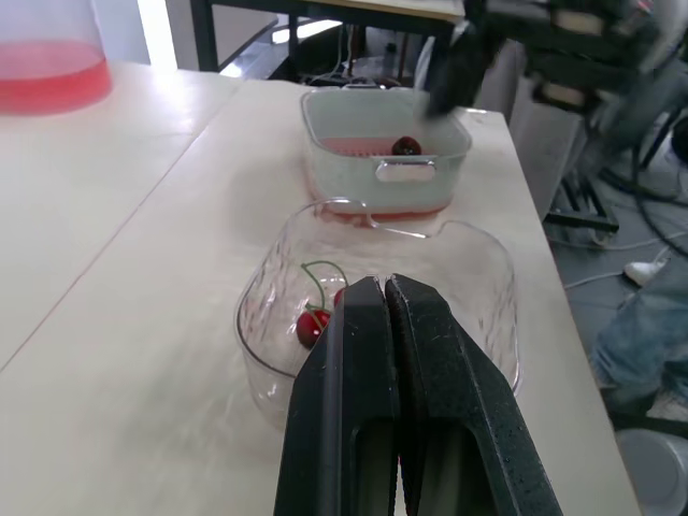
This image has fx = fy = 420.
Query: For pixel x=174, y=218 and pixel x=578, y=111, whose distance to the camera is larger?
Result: pixel x=174, y=218
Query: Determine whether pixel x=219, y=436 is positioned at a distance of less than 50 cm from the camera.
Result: Yes
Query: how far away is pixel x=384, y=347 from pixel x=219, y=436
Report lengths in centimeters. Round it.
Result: 21
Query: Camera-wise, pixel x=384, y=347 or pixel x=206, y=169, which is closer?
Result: pixel x=384, y=347
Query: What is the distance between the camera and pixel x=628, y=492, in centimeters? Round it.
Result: 24
